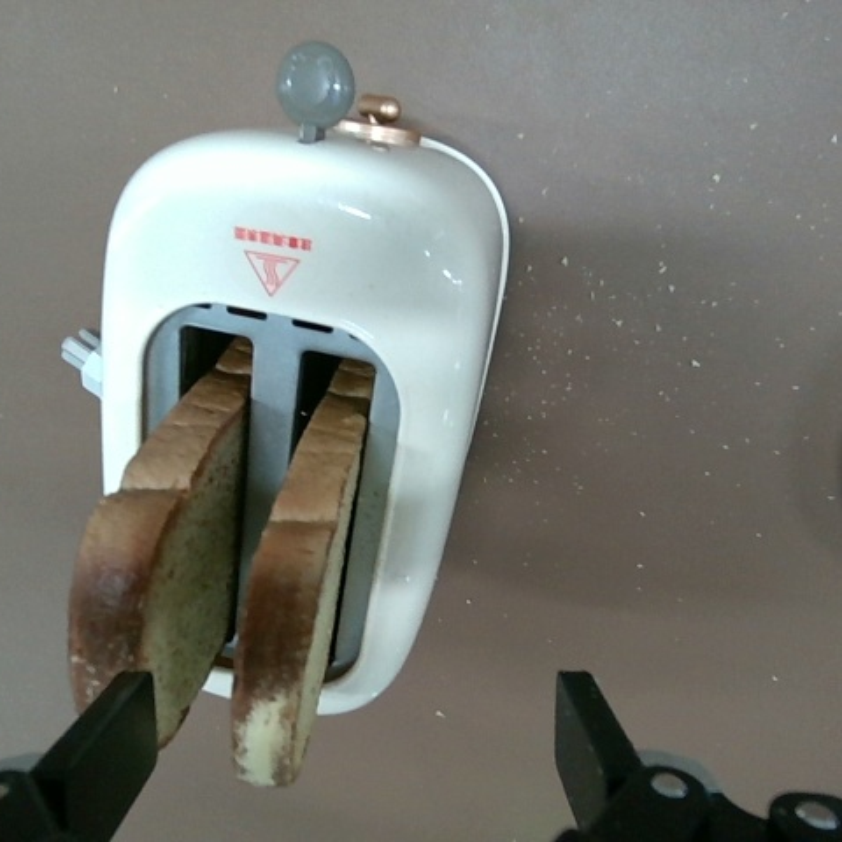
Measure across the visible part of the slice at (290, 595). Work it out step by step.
True span ≈ 11.8 cm
Edge pixels: (260, 785), (323, 399)
Span in pixels = √((323 − 260)² + (785 − 399)²) = 391 px
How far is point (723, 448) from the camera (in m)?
0.372
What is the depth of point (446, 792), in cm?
51.2
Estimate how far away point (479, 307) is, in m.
0.214
